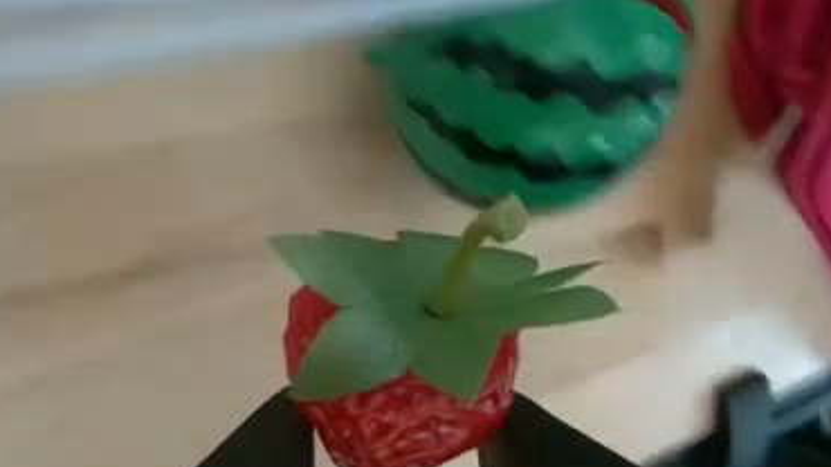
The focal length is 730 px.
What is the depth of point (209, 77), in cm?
14.8
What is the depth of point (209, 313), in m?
0.162
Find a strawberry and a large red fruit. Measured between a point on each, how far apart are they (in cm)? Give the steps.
Strawberry: pixel (412, 306), depth ≈ 8.8 cm
Large red fruit: pixel (403, 427), depth ≈ 8.5 cm
Difference in the image plane ≈ 1.4 cm
Depth difference = 8.8 − 8.5 = 0.3 cm
Total distance = √(difference in the image plane² + depth difference²) = √(1.4² + 0.3²) = 1.4 cm
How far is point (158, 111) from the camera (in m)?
0.145
